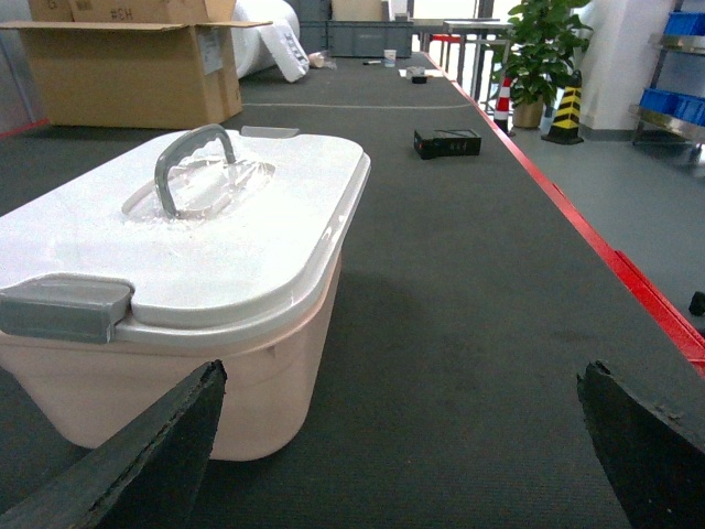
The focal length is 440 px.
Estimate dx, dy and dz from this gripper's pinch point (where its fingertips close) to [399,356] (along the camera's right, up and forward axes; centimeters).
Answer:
(2.9, -5.7, 32.8)

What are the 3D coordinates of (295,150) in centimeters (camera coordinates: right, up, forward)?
(-6.5, 12.6, 44.9)

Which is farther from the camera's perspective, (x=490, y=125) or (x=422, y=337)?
(x=490, y=125)

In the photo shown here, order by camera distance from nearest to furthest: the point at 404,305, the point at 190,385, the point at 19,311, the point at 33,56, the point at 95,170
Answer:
the point at 190,385 < the point at 19,311 < the point at 95,170 < the point at 404,305 < the point at 33,56

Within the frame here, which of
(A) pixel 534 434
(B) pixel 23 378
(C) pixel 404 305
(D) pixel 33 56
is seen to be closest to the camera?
(B) pixel 23 378

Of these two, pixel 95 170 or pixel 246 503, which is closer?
pixel 246 503

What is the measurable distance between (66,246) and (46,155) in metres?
0.924

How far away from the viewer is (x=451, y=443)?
1.131ft

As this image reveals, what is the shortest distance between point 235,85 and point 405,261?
1.023 m

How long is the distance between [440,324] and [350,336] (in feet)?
0.319

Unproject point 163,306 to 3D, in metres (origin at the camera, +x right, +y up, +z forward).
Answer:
(-0.098, -0.017, 0.220)

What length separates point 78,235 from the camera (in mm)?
288

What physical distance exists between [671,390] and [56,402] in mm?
487

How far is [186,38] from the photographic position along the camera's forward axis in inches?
41.78

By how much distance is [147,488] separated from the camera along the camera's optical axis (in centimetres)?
6.8

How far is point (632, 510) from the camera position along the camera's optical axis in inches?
3.36

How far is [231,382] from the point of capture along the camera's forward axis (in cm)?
26.3

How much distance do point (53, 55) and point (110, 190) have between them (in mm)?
1070

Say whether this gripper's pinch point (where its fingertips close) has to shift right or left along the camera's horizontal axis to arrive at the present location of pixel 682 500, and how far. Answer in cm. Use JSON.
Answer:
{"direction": "right", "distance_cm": 4.6}

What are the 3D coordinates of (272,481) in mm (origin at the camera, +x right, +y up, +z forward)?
(-63, -150, 319)

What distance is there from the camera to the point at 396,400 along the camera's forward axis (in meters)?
0.381

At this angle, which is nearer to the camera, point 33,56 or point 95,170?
point 95,170

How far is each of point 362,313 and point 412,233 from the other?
0.715 feet

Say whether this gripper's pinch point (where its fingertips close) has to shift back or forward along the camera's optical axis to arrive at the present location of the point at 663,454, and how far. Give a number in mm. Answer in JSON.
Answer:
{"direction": "back", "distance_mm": 24}

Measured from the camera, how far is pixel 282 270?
0.250 meters

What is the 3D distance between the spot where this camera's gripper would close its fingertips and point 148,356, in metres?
0.194

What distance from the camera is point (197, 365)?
0.800ft
